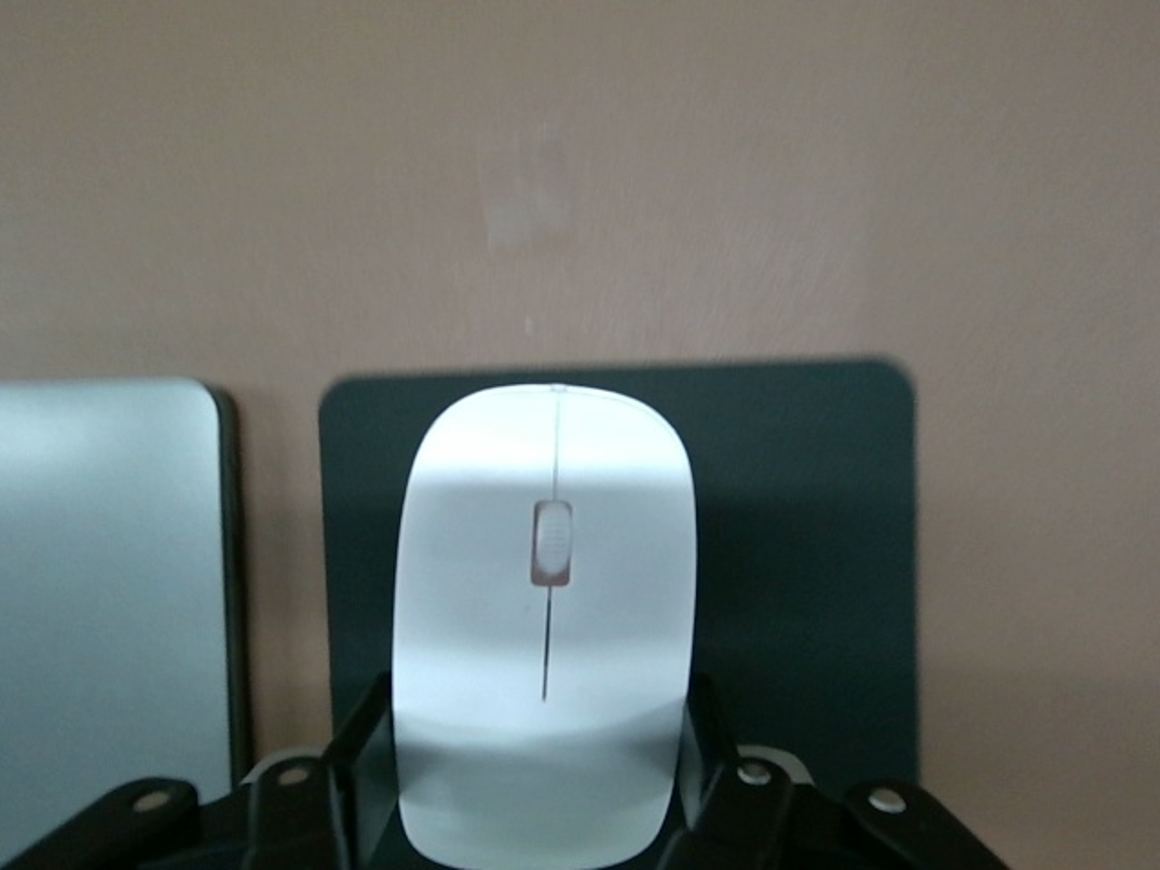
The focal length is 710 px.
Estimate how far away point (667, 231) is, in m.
0.19
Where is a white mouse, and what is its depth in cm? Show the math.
Location: (546, 580)
Edge pixels: (393, 621), (690, 635)
Span in pixels = √((690 - 393)² + (635 - 621)²) = 297 px
Real span ≈ 5.5 cm
Distance from the camera = focal length × real span / span in pixels = 710 × 5.5 / 297 = 13.1 cm
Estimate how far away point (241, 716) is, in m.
0.19
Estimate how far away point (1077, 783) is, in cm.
19.0
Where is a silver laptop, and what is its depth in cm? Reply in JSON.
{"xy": [122, 662], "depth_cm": 18.7}
